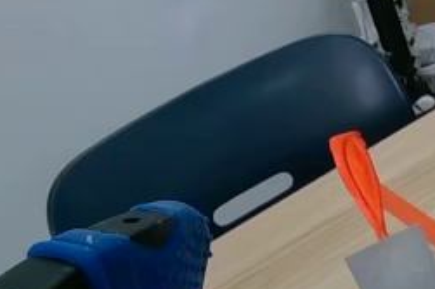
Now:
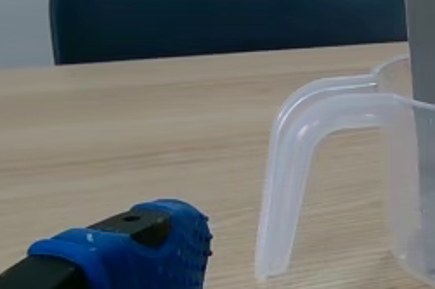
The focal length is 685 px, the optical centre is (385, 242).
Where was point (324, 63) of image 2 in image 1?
[306, 217]
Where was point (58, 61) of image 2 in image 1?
hidden
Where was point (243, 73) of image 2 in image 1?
[243, 263]
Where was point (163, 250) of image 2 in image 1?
on the gripper
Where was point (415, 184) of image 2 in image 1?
out of view
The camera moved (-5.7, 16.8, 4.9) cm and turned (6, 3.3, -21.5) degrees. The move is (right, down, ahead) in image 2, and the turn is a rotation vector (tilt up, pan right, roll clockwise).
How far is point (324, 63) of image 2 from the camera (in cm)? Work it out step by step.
Match in image 1: (306, 217)
Lens distortion: small
With the camera's turn undone = (306, 217) rotated by (-6, -3.3, 21.5) degrees = (268, 252)
Disparity in y = 252 − 63 = 189 px
Pixels from centre = 252 − 242 = 10 px
Depth = (focal length × move down − pixels from centre × move ahead) ÷ disparity = (685 × 16.8 − 10 × 4.9) ÷ 189 = (11508 − 49) ÷ 189 = 11459 ÷ 189 = 60.6 cm
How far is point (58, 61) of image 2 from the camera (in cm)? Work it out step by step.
Match in image 1: hidden, so can't triangulate
Depth ≈ 67.5 cm
